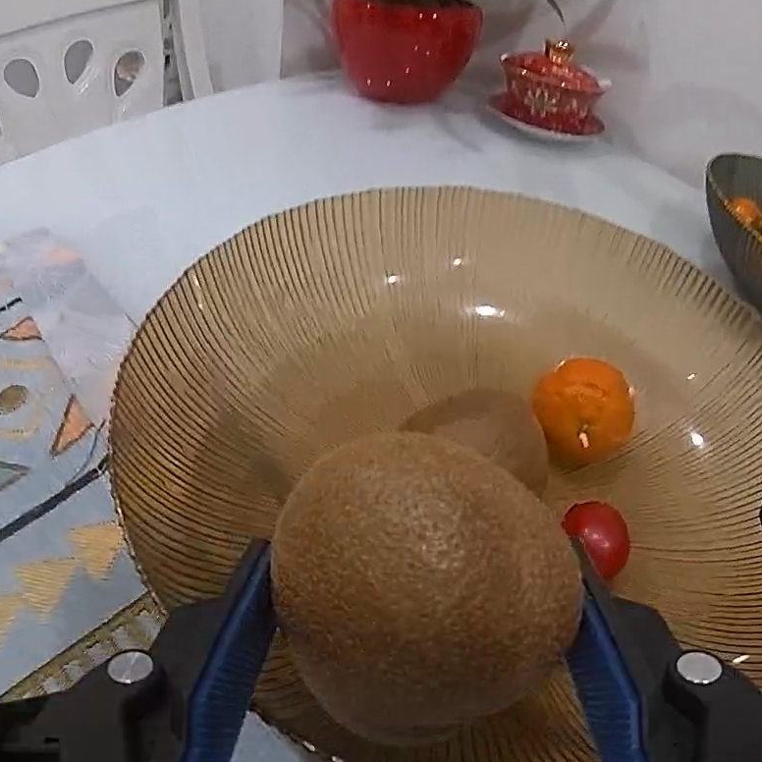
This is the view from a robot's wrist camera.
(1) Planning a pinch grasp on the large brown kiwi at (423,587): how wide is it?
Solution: 5.0 cm
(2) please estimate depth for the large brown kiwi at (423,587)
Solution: 8.4 cm
